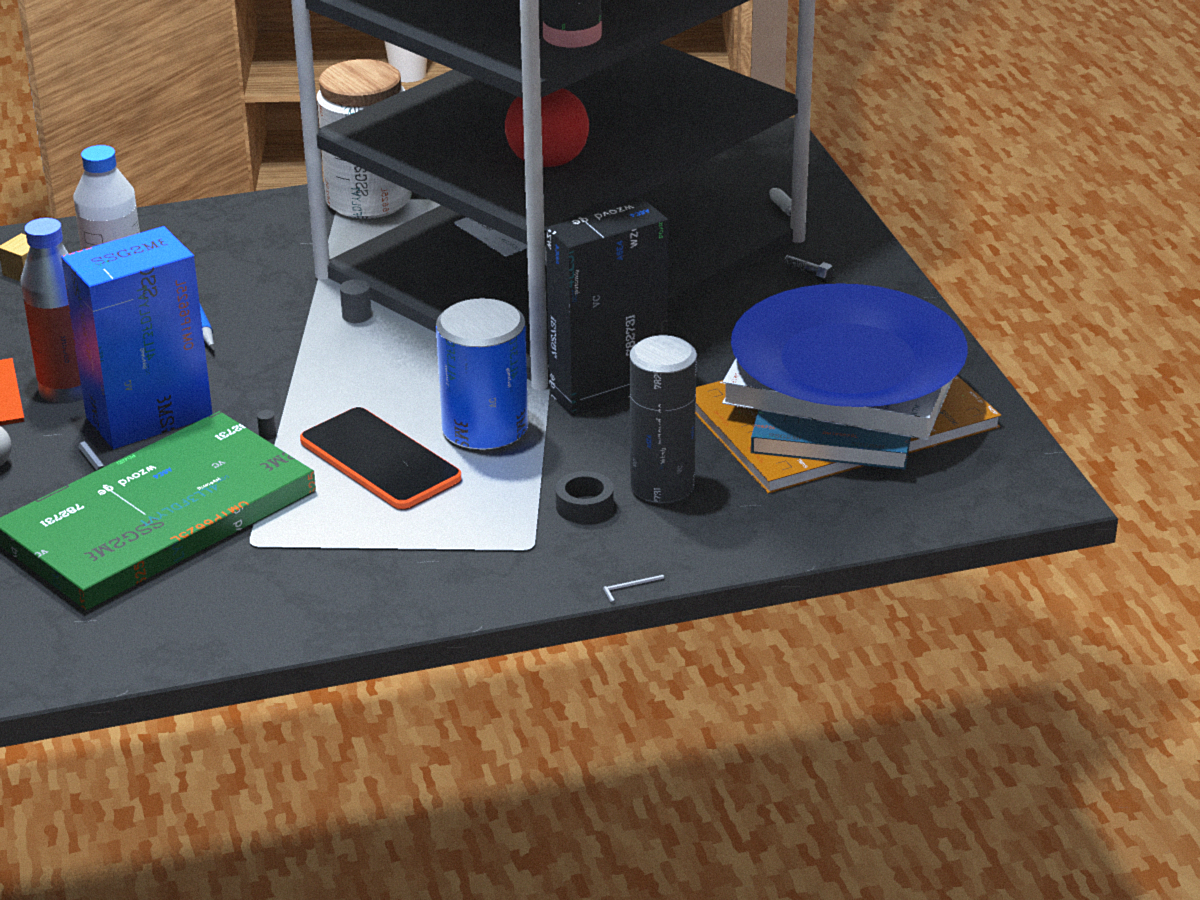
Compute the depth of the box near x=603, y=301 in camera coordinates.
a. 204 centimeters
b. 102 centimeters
a.
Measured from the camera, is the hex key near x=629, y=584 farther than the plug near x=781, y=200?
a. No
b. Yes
a.
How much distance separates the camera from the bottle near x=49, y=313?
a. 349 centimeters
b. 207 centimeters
b.
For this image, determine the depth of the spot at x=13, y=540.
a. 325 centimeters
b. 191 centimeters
b.
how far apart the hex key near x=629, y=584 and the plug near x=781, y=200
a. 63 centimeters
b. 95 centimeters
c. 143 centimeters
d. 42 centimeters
a.
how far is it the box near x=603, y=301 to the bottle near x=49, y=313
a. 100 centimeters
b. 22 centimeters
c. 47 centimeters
c.
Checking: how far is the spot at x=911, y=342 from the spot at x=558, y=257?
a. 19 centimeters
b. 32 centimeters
b.
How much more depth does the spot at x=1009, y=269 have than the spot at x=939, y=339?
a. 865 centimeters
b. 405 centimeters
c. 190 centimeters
c.
